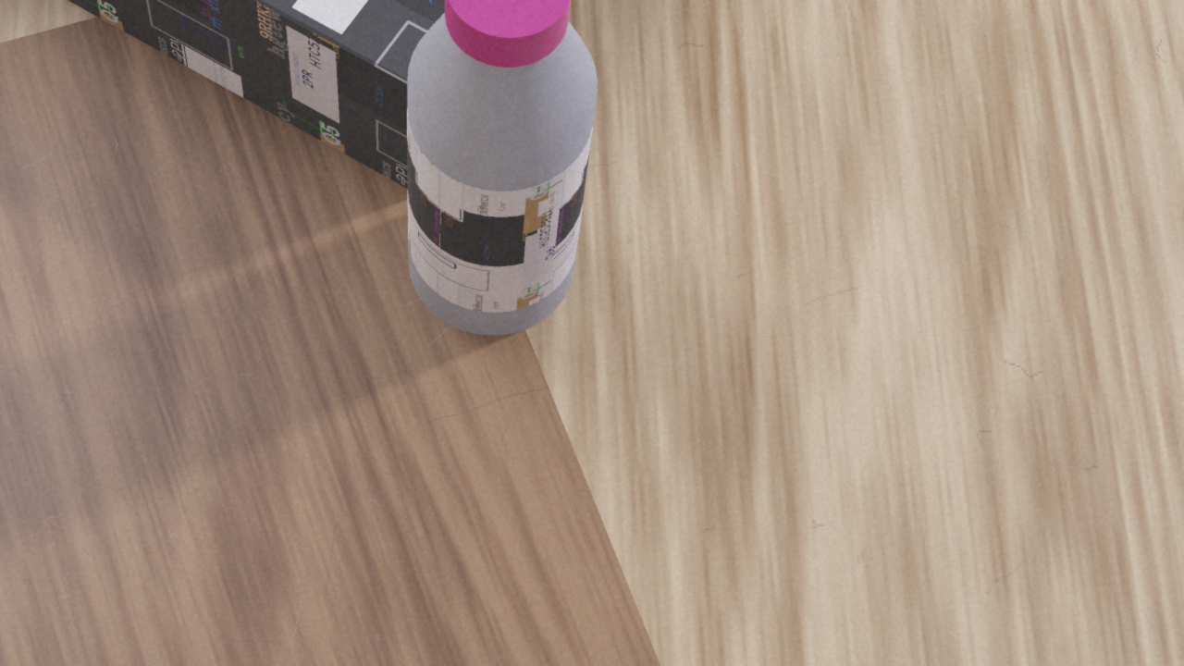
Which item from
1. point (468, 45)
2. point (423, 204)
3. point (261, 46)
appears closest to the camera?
point (468, 45)

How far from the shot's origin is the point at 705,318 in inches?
26.81

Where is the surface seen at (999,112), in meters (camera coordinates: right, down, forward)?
(0.124, -0.067, 0.718)

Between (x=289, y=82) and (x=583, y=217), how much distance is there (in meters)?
0.094

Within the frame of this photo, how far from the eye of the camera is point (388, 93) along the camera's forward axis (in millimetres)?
650

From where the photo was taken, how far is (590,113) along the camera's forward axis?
0.593m

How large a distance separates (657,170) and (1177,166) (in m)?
0.159

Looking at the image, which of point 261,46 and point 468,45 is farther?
point 261,46

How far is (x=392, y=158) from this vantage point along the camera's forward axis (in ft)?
2.233

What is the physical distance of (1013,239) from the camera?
699 millimetres

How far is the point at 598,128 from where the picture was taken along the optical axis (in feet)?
2.318

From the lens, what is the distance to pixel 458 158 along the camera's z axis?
1.929 ft

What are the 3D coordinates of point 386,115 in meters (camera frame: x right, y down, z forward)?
(-0.058, -0.061, 0.661)

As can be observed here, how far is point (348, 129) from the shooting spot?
2.233ft

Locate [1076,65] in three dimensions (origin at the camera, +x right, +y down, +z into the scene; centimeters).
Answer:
(15.0, -8.3, 72.8)

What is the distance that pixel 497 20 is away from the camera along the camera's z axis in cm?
55.2

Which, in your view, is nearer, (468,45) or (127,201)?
(468,45)

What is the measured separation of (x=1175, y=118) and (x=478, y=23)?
26.7 cm

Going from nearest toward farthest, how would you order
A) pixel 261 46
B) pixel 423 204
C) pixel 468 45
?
pixel 468 45 < pixel 423 204 < pixel 261 46

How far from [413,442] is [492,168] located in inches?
4.05

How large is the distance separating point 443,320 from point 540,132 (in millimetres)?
107

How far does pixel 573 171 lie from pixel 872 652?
15.6 cm
